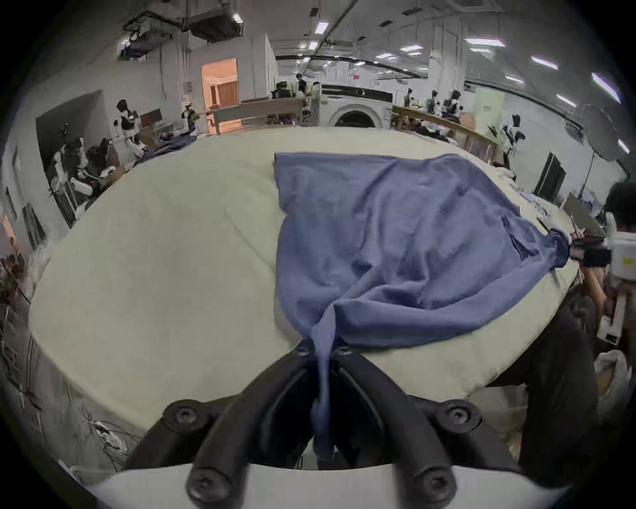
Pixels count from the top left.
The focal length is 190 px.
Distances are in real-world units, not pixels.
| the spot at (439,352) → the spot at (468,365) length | 1.5 in |
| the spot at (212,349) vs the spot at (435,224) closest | the spot at (212,349) |
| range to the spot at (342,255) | 7.9 in |
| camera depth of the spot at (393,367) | 5.3 in |
